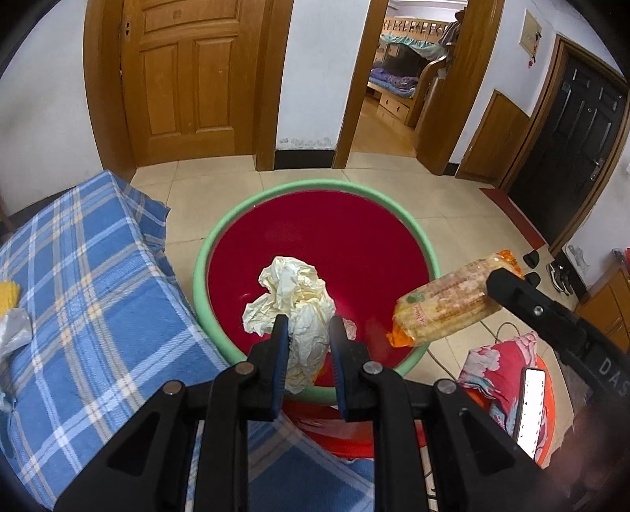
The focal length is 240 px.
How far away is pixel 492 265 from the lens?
0.409 ft

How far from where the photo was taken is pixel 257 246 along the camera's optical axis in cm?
30.7

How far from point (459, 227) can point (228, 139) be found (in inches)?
57.76

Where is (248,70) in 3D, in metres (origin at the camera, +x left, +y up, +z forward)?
(0.338, 1.004, 0.952)

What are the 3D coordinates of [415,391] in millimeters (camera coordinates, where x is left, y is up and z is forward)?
(-36, -46, 70)

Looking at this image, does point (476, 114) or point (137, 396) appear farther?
point (476, 114)

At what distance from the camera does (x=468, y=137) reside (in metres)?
1.41

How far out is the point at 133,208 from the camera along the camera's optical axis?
30.3 centimetres

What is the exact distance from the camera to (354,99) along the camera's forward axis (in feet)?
3.47

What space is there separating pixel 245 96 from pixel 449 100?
144.8 centimetres

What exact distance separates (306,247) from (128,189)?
0.32 metres

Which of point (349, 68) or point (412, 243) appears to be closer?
point (412, 243)

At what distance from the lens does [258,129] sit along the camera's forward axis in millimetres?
1090

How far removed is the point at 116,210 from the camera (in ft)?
0.65

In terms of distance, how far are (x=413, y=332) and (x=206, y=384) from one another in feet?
0.38

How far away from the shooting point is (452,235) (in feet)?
3.87

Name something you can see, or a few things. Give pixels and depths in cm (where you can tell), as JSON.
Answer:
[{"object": "crumpled paper", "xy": [293, 294], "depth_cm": 12.4}, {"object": "blue checked cloth", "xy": [87, 276]}, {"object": "basin", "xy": [205, 272], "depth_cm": 19.6}]
